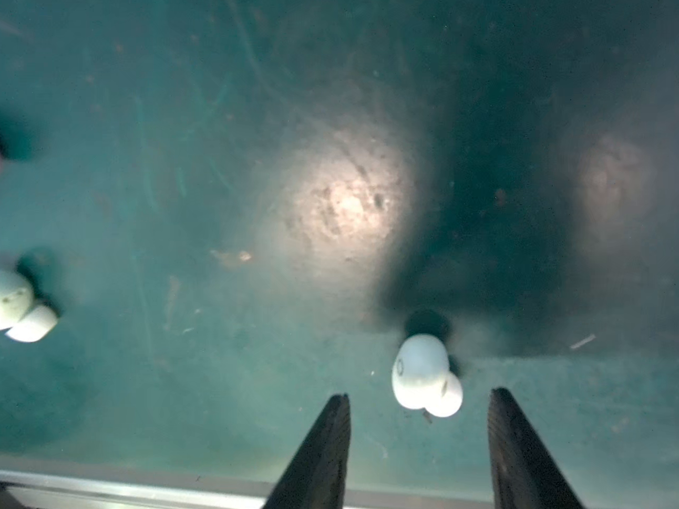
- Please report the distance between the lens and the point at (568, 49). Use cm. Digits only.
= 5.8
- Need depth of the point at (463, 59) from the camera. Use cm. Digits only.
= 6.5
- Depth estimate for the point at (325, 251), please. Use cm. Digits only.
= 10.5
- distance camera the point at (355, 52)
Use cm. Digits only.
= 7.3
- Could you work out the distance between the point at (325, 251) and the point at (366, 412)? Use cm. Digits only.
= 6.7
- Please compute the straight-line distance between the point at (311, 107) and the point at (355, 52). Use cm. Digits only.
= 1.6
